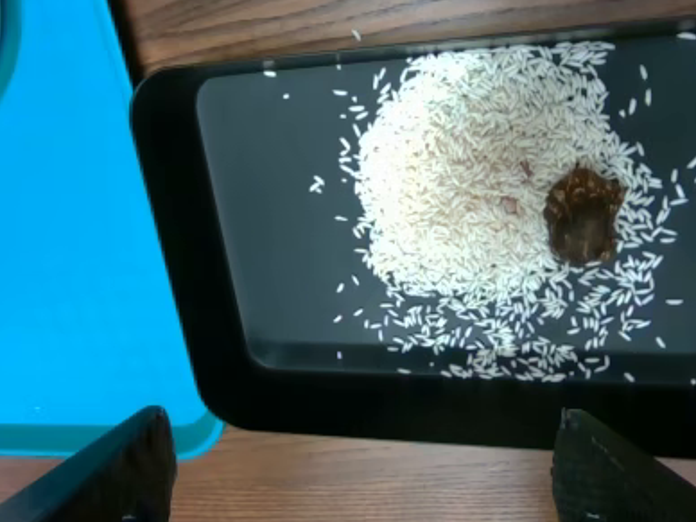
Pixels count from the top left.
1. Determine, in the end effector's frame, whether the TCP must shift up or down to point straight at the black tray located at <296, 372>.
down
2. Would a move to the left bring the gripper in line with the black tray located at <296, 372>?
yes
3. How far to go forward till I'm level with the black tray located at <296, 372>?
19.4 centimeters
